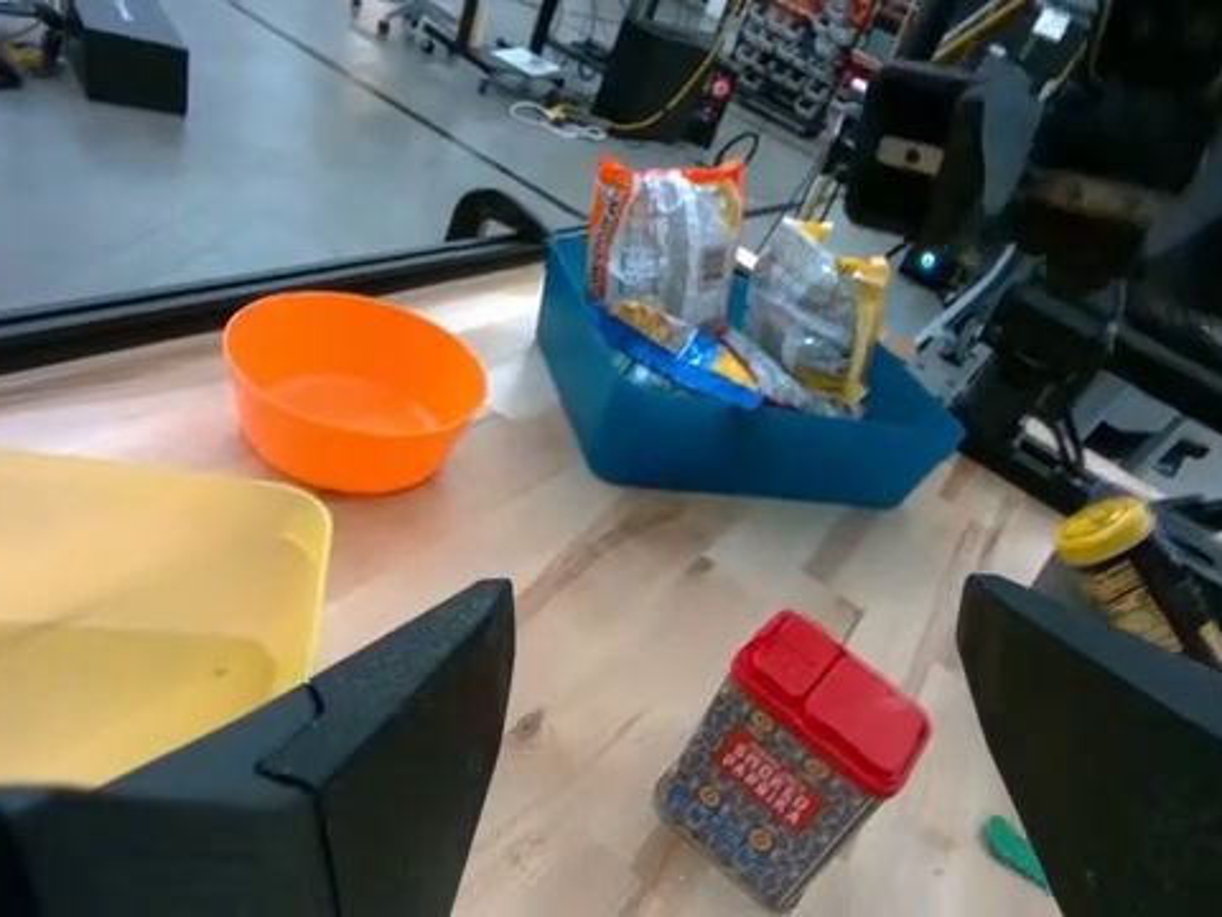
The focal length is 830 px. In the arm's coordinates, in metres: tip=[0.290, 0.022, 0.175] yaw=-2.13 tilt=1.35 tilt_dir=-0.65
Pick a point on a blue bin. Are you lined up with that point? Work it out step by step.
Blue bin: pixel (668, 441)
Going straight down, the gripper lands: below the image
Gap right in the image ≈ 0.049 m
Gap up in the image ≈ 0.304 m
Image right, in the arm's axes = (cos(yaw), sin(yaw)) = (cos(-2.13), sin(-2.13)) = (-0.531, -0.848)
Image up, in the arm's axes = (-sin(yaw), cos(yaw)) = (0.848, -0.531)
Move = gap right * image right + gap up * image up = 0.049 * (-0.531, -0.848) + 0.304 * (0.848, -0.531) = (0.232, -0.203) m
Goal = tip + move = (0.290, 0.022) + (0.232, -0.203) = (0.522, -0.181) m
Distance to move = sqrt(0.232^2 + (-0.203)^2) = 0.308 m
Lined up (within 0.02 m)? 0.308 >= 0.02, so no
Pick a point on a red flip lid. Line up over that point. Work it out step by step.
Red flip lid: pixel (831, 699)
Going straight down, the gripper lands: below the image
Gap right in the image ≈ 0.090 m
Gap up in the image ≈ 0.102 m
Image right, in the arm's axes = (cos(yaw), sin(yaw)) = (cos(-2.13), sin(-2.13)) = (-0.531, -0.848)
Image up, in the arm's axes = (-sin(yaw), cos(yaw)) = (0.848, -0.531)
Move = gap right * image right + gap up * image up = 0.090 * (-0.531, -0.848) + 0.102 * (0.848, -0.531) = (0.039, -0.130) m
Goal = tip + move = (0.290, 0.022) + (0.039, -0.130) = (0.329, -0.108) m
Distance to move = sqrt(0.039^2 + (-0.130)^2) = 0.136 m
Lined up before moving (within 0.02 m)? 0.136 >= 0.02, so no
